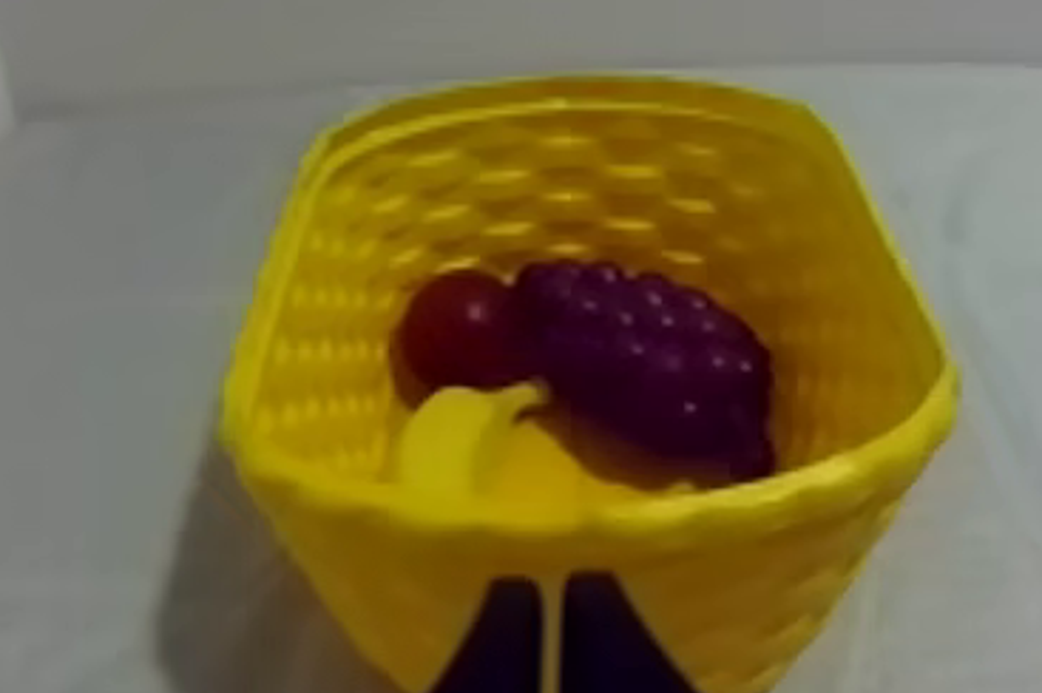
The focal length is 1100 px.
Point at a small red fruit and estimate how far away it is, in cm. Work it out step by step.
Location: (455, 325)
Opposite edges: (397, 338), (515, 325)
Apparent size = √((515 - 397)² + (338 - 325)²) = 119 px
Physical size ≈ 4.4 cm
Distance from the camera = focal length × physical size / apparent size = 1100 × 4.4 / 119 = 40.7 cm
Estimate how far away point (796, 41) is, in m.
0.663
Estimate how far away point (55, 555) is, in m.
0.374
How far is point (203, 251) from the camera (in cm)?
53.3
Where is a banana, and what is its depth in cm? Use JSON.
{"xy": [475, 435], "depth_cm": 36.8}
